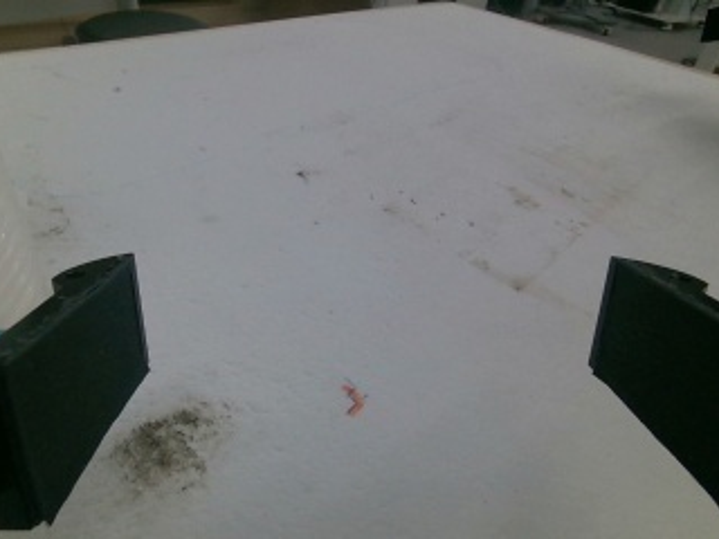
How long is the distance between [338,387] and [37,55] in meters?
0.345

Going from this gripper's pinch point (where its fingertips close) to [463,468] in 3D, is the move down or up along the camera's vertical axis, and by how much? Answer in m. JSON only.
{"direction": "down", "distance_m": 0.049}

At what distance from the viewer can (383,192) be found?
0.251 m

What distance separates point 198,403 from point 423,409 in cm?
6.8

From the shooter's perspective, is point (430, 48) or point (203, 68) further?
point (430, 48)

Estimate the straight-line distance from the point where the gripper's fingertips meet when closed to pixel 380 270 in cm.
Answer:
8.8

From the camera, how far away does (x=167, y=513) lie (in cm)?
11.6

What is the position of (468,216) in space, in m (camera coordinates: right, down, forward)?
(0.053, -0.026, 0.244)

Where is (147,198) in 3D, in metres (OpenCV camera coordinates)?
(-0.097, -0.032, 0.217)

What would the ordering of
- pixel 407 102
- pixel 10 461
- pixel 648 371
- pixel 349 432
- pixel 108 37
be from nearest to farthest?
pixel 10 461
pixel 648 371
pixel 349 432
pixel 407 102
pixel 108 37

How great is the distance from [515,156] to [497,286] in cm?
13.2

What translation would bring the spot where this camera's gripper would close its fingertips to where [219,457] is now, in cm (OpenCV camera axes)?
(-3.9, 4.4, 1.6)

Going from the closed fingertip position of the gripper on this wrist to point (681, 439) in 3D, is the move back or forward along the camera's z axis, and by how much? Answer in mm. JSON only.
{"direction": "back", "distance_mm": 32}

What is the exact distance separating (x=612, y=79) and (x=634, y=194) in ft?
0.789

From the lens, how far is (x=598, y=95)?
425mm

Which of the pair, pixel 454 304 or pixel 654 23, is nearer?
pixel 454 304

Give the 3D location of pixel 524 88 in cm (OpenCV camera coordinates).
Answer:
(13.6, -15.0, 41.3)

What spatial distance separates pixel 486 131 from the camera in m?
0.331

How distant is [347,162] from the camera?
0.270 meters

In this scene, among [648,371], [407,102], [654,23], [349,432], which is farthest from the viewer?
[654,23]

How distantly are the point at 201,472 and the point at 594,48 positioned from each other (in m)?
0.611

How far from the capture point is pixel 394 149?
0.954 ft

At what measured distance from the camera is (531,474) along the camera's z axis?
14.2cm

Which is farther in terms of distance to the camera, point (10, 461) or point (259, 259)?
point (259, 259)

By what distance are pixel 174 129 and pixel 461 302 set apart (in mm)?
191

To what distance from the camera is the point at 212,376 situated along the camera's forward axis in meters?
0.149

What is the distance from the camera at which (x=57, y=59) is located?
0.332 m
